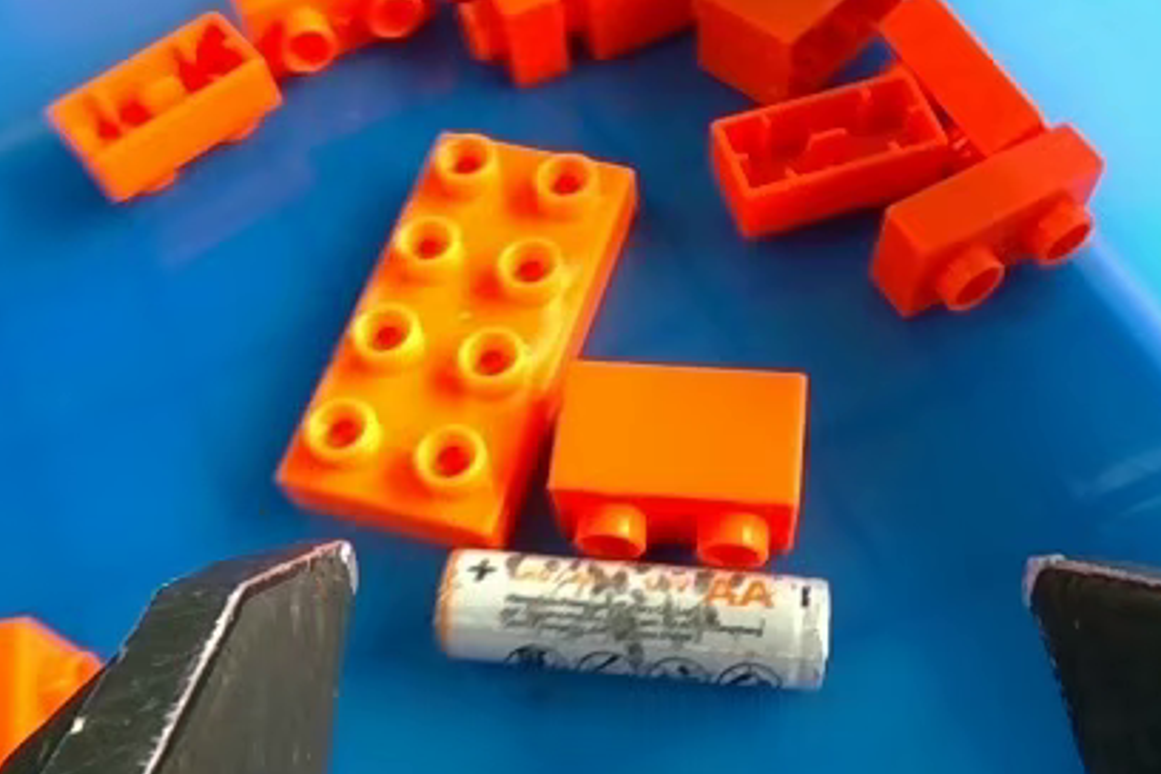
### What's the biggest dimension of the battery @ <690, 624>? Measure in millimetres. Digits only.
45

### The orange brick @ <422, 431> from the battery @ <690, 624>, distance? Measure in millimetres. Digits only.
43

